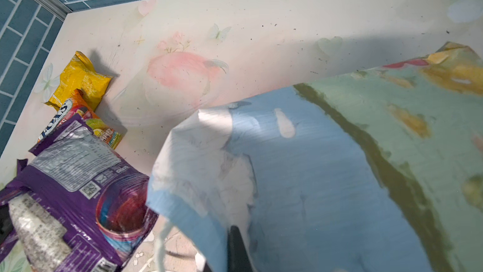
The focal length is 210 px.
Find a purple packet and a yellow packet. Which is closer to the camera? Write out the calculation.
Purple packet: pixel (82, 216), depth: about 15.2 cm
Yellow packet: pixel (80, 76), depth: about 41.8 cm
Comparison: 15.2 < 41.8
Closer: purple packet
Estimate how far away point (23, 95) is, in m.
0.586
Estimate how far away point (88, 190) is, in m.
0.163
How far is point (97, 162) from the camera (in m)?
0.183
